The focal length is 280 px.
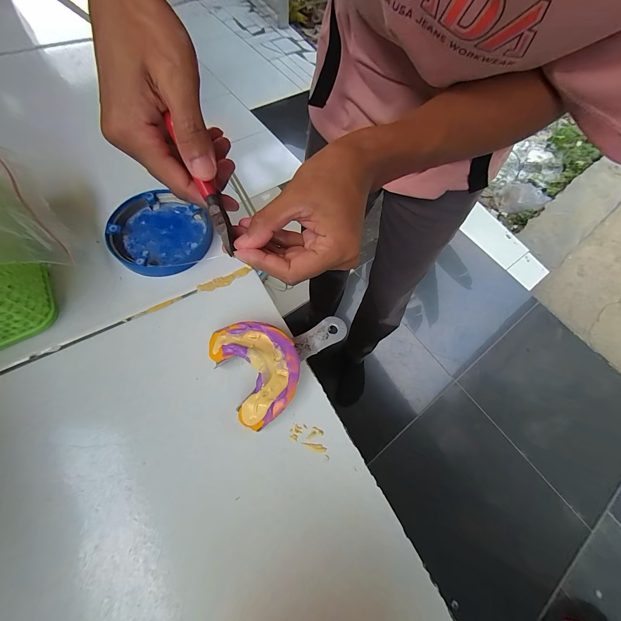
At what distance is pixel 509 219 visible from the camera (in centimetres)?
160.5

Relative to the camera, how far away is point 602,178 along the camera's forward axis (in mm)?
1642

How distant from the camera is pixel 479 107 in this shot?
238 mm

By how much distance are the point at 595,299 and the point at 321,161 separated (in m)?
1.696

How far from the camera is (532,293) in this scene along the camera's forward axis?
4.109ft

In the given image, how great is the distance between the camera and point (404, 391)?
103.1 centimetres

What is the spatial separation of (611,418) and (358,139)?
1422 millimetres

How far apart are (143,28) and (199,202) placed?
0.094 metres

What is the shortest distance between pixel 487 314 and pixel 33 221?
4.775 ft

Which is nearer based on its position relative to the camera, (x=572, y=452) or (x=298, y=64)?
(x=572, y=452)

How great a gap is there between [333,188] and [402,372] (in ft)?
3.192

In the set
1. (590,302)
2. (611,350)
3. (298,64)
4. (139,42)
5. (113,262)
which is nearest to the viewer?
(139,42)

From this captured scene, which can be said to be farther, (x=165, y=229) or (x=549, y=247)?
(x=549, y=247)

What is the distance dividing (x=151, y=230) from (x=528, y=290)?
1513 mm

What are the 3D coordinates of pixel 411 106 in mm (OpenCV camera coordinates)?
(129, -258, 354)

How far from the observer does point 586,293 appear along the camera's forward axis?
1.294m

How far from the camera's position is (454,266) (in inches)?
53.01

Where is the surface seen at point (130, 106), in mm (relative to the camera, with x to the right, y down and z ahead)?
(-107, -121, 165)

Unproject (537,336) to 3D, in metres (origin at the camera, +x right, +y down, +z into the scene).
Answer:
(0.973, 0.113, 1.195)

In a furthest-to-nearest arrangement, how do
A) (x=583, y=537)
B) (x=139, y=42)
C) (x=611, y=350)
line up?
(x=611, y=350)
(x=583, y=537)
(x=139, y=42)

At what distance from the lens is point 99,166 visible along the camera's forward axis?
453 mm

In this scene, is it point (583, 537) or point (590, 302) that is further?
point (590, 302)

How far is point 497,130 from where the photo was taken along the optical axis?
250 mm
